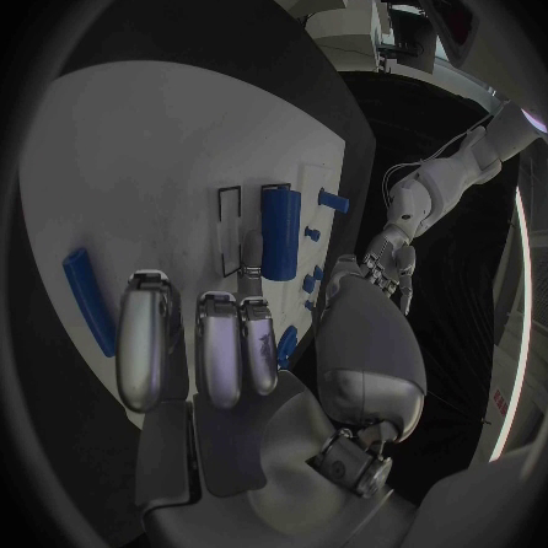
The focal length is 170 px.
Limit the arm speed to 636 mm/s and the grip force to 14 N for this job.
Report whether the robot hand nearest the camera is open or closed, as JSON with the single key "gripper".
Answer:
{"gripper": "open"}
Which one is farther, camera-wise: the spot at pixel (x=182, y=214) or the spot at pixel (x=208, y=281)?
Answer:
The spot at pixel (x=208, y=281).
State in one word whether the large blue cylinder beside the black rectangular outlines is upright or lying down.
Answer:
Lying
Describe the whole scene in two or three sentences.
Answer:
A metallic robot hand with several fingers reaches over a pale work surface that holds several blue objects and black rectangular outlines. A second robot arm with a similar hand is visible on the right against a dark backdrop. The view is rounded and dark at the edges, and a bright strip of light runs down the right side.
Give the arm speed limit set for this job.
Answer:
636 mm/s
